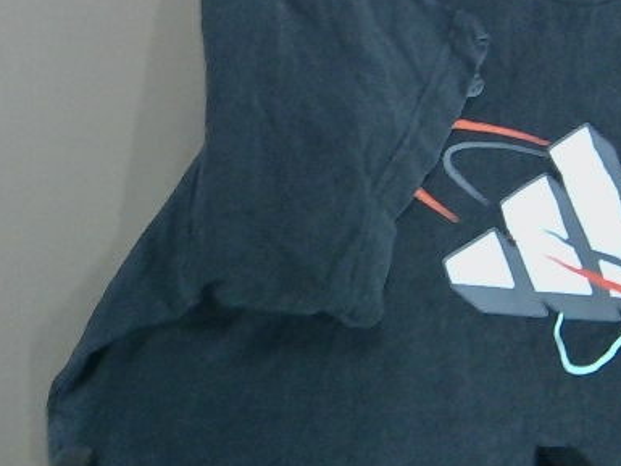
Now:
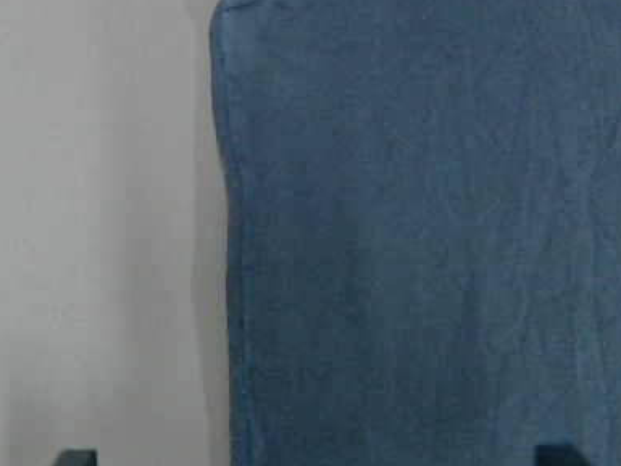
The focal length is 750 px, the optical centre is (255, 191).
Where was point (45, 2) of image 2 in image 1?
out of view
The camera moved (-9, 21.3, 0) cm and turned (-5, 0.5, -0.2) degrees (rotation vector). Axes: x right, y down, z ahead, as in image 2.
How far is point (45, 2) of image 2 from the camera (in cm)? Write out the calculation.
In image 1: out of view, so can't triangulate
Estimated depth ≈ 26.1 cm
